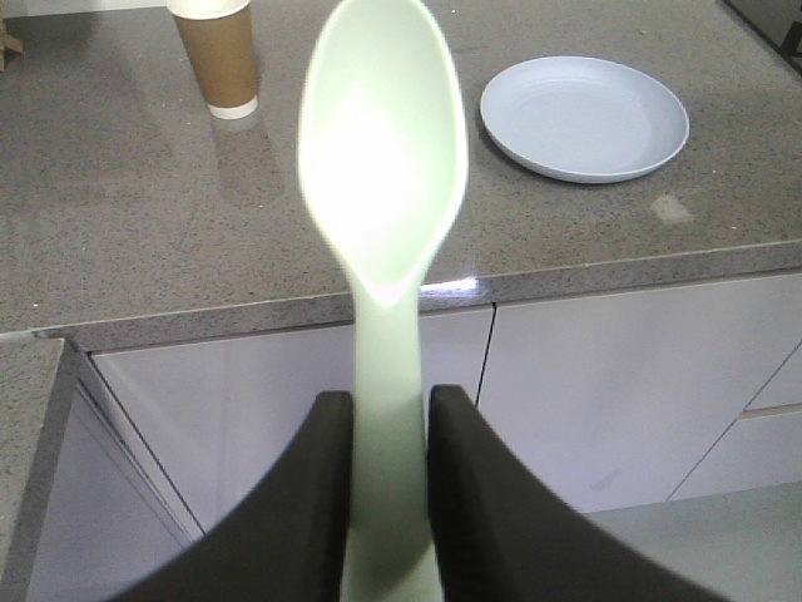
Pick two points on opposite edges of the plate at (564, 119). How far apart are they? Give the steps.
Physical size ≈ 22.0 cm
Edge pixels: (483, 119), (687, 119)
Size in the image = 687 - 483 = 204 px
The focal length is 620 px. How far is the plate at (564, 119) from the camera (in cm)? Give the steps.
Depth = focal length * physical size / size in the image = 620 * 22.0 / 204 = 66.9 cm
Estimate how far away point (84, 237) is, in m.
0.61
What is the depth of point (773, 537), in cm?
121.0
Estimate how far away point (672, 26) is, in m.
0.87
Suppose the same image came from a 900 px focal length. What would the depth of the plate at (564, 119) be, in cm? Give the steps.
Depth = focal length * physical size / size in the image = 900 * 22.0 / 204 = 97.1 cm
